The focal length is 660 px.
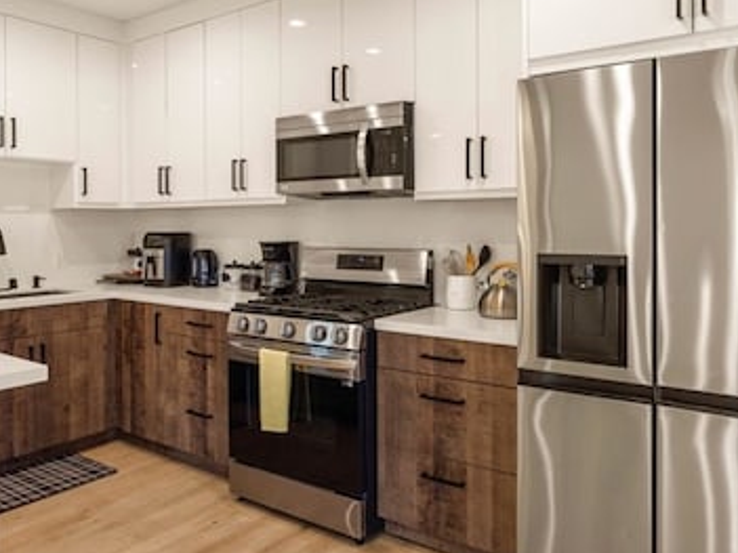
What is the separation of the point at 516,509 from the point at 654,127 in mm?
1362

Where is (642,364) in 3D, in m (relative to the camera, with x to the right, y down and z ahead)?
(0.76, 0.24, 1.96)

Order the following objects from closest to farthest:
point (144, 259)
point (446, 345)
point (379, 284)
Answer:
1. point (446, 345)
2. point (379, 284)
3. point (144, 259)

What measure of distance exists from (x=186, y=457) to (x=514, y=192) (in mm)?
2206

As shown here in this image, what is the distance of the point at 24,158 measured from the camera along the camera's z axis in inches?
139

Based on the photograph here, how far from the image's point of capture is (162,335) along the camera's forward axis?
3.49m

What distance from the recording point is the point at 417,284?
3236 mm

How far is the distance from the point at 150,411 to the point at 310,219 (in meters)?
1.38

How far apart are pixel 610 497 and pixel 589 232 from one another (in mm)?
773

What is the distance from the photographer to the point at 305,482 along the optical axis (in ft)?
9.34

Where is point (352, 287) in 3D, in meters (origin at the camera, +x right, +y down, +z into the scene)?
(-0.10, 0.05, 3.43)

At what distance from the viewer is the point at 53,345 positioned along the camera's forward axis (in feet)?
11.1

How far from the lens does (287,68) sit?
330cm

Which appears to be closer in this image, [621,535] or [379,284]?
[621,535]

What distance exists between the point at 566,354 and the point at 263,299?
5.24 ft

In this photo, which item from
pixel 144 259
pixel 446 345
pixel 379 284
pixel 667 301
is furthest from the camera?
pixel 144 259

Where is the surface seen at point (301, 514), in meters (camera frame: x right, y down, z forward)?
(-0.30, 1.01, 2.86)

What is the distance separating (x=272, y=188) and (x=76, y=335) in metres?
1.36

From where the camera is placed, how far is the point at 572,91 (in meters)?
2.01

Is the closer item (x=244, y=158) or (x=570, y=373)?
(x=570, y=373)

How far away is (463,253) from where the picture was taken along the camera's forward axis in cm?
318

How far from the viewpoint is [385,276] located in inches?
131

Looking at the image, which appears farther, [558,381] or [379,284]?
[379,284]
